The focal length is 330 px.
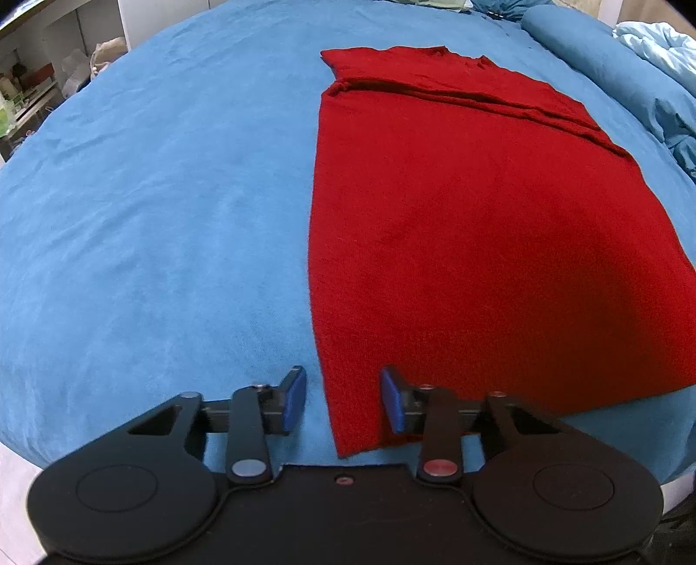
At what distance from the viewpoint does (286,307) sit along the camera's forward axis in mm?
166

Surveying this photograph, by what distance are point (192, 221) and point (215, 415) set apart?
5.81 inches

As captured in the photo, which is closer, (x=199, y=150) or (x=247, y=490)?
(x=247, y=490)

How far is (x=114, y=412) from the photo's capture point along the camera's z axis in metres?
0.130

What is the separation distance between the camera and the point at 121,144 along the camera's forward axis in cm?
24.3

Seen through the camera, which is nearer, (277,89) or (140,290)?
(140,290)

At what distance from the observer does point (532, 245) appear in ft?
0.666

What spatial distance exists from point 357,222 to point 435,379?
10.7 centimetres

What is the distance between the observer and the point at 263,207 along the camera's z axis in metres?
0.202

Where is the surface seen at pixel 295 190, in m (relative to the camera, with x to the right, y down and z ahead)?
(-0.034, -0.077, 0.213)

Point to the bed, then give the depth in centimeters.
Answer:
(152,217), 19.4 centimeters

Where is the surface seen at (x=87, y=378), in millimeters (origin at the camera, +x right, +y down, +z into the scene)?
(-143, 43, 135)

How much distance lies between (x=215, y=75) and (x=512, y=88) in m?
0.426

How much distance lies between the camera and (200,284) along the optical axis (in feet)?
0.558

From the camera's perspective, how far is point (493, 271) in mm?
190

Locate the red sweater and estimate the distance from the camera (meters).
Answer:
(478, 226), 0.209 meters

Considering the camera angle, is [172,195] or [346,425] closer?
[346,425]

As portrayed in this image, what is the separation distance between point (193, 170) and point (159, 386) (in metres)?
0.168

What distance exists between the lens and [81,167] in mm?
226
